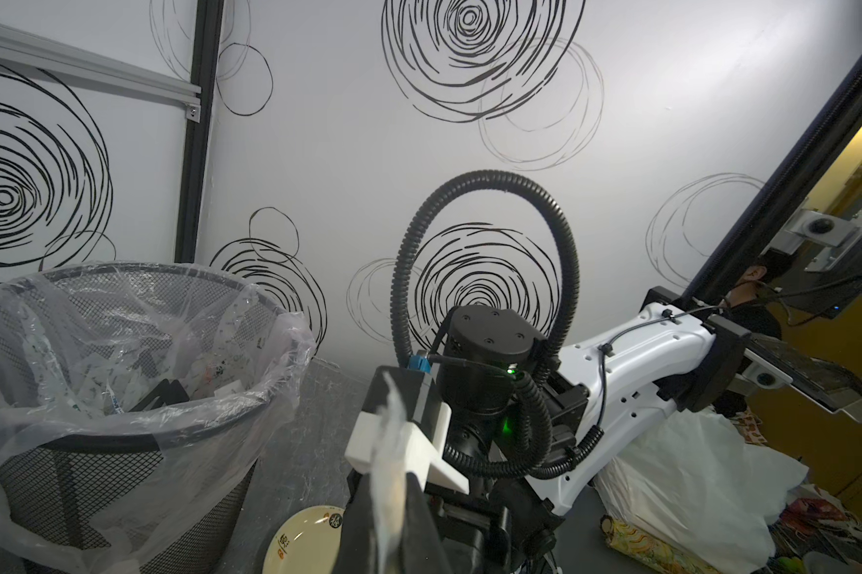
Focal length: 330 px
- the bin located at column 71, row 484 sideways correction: left by 19.7 cm
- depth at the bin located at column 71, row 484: 20.6 cm
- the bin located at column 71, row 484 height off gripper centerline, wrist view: down by 10.2 cm
